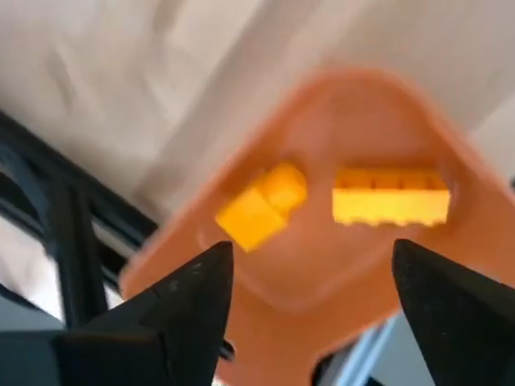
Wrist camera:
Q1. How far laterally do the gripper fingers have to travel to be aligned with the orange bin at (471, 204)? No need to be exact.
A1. 0.10 meters to the right

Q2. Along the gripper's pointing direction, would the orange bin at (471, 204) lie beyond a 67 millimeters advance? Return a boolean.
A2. true

